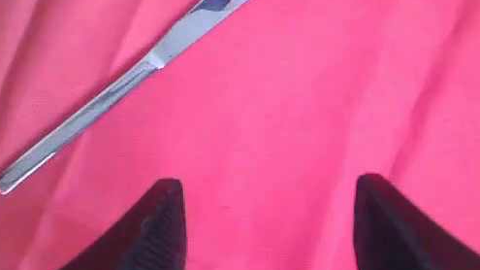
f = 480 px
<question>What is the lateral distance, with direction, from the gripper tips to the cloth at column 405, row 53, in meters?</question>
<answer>Taken left-right from the claw, the cloth at column 405, row 53 is located 0.077 meters to the right.</answer>
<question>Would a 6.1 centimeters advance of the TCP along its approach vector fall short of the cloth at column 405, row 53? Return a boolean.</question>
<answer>True</answer>
